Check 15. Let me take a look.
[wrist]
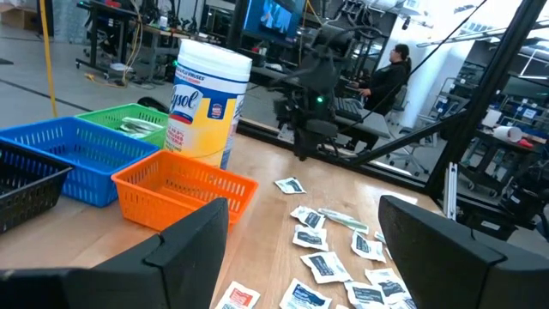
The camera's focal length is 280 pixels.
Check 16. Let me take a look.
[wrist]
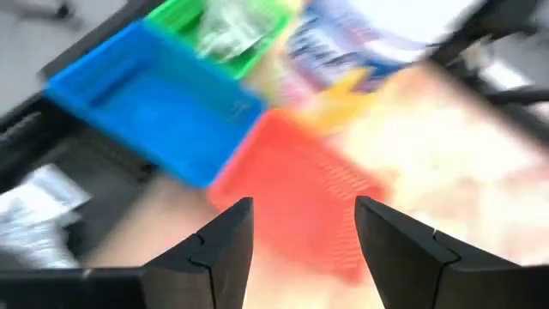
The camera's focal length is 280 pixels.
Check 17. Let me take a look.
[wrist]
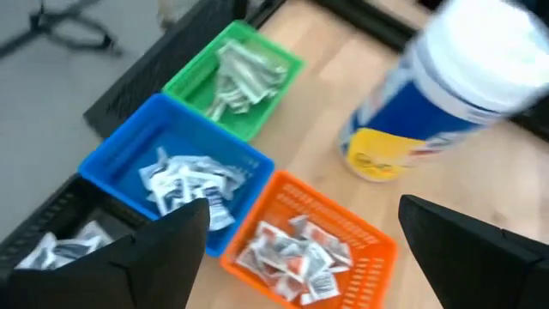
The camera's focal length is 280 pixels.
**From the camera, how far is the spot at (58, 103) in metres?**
1.19

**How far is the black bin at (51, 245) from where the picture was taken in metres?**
0.23

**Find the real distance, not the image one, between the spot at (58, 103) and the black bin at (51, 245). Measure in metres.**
1.26

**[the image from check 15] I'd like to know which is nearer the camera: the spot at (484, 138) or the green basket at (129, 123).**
green basket at (129, 123)

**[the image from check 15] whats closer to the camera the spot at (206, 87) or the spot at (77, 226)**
spot at (77, 226)

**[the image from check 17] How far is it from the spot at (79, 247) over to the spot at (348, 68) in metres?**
0.44

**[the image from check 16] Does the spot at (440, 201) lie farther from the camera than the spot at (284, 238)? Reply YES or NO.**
YES

